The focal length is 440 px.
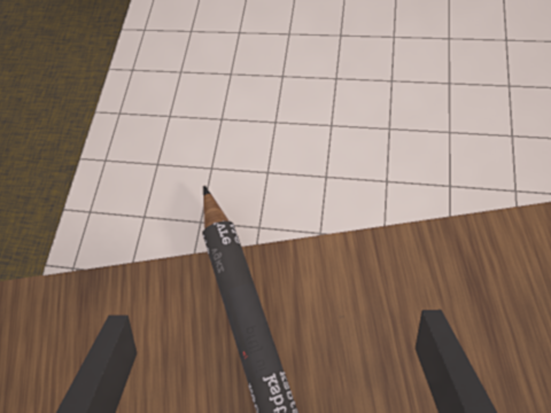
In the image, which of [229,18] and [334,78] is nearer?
[334,78]

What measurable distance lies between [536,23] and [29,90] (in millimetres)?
1229

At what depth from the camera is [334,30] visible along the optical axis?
29.1 centimetres

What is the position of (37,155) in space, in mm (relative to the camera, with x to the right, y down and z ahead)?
(-590, -127, 1091)

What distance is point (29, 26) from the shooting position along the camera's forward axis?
125.4cm

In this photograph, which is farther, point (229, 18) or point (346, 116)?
point (229, 18)

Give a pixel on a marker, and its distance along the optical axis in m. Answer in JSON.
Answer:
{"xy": [245, 312], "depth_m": 0.212}

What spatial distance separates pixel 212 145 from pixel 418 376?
0.171 meters

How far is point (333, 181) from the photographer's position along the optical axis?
0.824ft

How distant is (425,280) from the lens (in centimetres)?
22.5

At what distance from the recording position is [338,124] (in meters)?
0.265

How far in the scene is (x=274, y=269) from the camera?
236 mm

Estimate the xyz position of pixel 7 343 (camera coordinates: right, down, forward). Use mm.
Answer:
(-145, 74, 239)

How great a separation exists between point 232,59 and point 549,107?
0.196 meters

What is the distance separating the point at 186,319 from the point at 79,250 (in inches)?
3.05

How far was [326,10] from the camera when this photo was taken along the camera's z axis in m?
0.297

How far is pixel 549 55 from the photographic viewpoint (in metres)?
0.265
